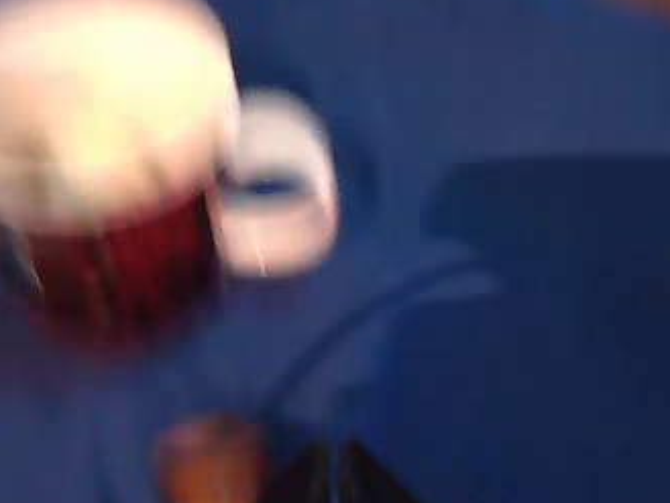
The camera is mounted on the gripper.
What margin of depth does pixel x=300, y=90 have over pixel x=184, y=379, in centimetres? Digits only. 7.1
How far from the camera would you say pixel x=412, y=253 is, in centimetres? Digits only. 29.6
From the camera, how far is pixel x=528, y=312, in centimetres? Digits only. 28.5
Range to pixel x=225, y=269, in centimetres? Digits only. 28.9
